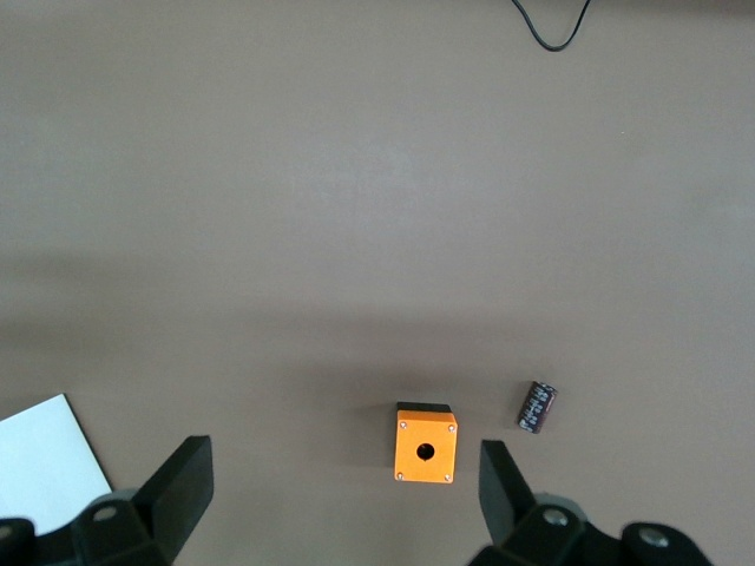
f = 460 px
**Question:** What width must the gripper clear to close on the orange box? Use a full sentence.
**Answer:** The orange box has a width of 7.2 centimeters.

